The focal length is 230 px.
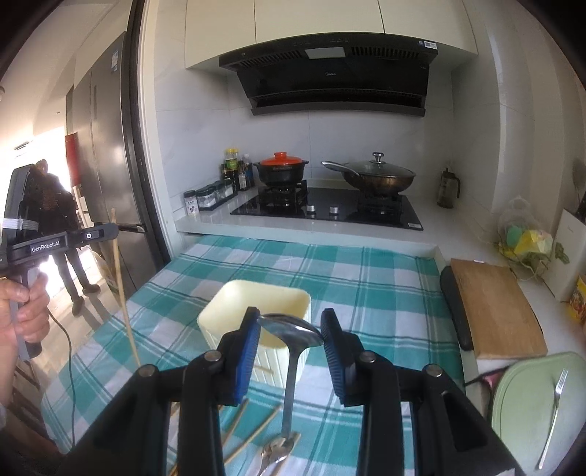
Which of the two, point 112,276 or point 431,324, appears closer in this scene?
point 431,324

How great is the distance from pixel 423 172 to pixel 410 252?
0.619m

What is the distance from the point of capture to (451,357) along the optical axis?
32.6cm

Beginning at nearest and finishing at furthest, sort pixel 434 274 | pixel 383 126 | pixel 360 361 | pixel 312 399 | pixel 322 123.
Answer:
pixel 360 361
pixel 312 399
pixel 434 274
pixel 383 126
pixel 322 123

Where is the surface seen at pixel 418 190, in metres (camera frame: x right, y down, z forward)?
(0.684, -0.336, 1.024)

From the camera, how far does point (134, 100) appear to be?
0.570 meters

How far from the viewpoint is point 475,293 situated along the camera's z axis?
0.364 m

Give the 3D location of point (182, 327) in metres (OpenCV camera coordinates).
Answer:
(-0.249, 0.172, 0.461)

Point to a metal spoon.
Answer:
(291,331)

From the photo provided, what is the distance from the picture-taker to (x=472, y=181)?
0.666 meters

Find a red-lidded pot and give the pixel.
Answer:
[280,170]

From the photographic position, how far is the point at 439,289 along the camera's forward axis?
0.505m

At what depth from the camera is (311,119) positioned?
1.035 m

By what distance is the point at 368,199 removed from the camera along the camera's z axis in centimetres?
83.7

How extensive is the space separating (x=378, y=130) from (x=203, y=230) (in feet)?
3.171

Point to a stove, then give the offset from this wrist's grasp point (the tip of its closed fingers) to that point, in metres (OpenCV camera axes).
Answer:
(325, 209), offset (0.143, -0.212, 0.746)

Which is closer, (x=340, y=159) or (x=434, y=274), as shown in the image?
(x=434, y=274)

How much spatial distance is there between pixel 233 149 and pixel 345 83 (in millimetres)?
718

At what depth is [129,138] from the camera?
2.177 feet

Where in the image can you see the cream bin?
[267,304]

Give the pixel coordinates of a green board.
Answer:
(538,410)

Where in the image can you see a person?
[55, 220]

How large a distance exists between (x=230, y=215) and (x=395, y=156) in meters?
0.866
